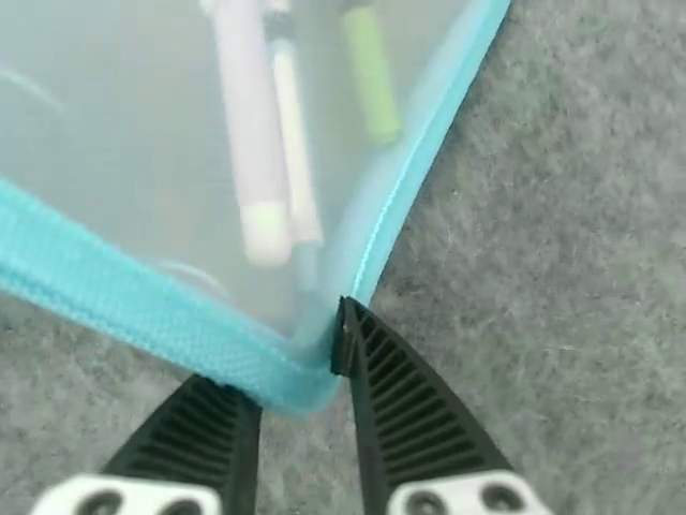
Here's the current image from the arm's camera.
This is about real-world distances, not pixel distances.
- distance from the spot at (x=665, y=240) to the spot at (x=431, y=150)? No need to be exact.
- Approximately 11 centimeters.
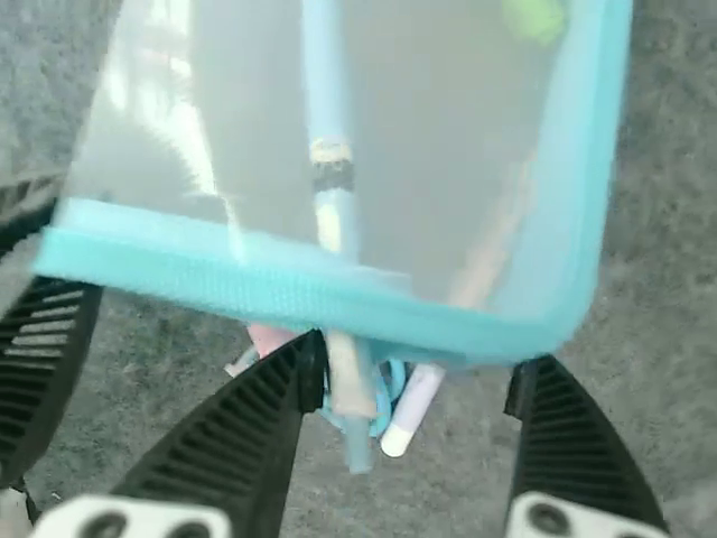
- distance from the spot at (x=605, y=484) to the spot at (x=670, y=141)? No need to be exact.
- Approximately 16 centimeters.
